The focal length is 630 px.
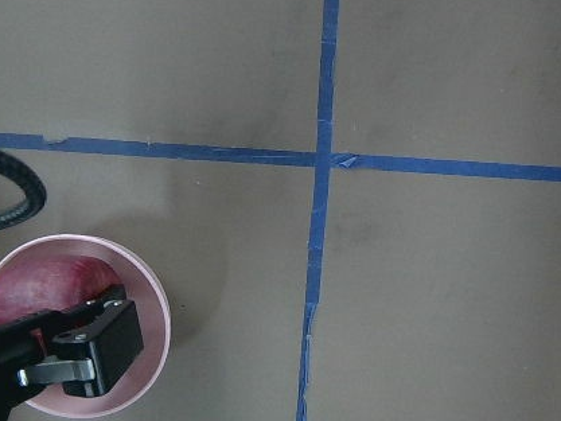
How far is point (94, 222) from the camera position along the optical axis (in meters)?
0.439

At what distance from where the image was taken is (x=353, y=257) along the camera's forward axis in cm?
43.6

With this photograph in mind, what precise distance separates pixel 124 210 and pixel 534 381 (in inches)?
12.55

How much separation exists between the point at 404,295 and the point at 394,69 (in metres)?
0.155

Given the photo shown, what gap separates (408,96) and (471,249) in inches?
4.52

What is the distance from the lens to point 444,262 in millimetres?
433

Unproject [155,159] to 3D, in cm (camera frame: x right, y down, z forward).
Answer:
(-8.5, -3.4, 43.2)

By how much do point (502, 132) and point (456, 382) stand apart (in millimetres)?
181

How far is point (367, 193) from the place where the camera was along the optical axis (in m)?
0.429

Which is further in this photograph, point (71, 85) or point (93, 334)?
point (71, 85)

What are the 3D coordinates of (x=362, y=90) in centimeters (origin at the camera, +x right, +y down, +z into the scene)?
(5.5, -8.0, 42.1)

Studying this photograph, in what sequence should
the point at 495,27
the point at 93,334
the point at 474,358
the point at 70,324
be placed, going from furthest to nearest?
the point at 474,358 > the point at 495,27 > the point at 70,324 > the point at 93,334

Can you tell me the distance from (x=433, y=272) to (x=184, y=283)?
17.6 cm

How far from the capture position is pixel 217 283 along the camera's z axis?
17.39 inches

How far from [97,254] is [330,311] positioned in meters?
0.163

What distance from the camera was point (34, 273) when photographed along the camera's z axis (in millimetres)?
379

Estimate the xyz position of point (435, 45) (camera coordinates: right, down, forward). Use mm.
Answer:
(102, -109, 416)

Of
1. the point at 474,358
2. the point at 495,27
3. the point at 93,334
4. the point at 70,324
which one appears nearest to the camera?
the point at 93,334

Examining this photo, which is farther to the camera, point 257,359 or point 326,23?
point 257,359

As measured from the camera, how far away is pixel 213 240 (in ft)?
1.436

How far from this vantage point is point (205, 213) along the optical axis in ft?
1.429

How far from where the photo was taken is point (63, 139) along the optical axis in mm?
432

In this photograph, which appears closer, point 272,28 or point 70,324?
point 70,324
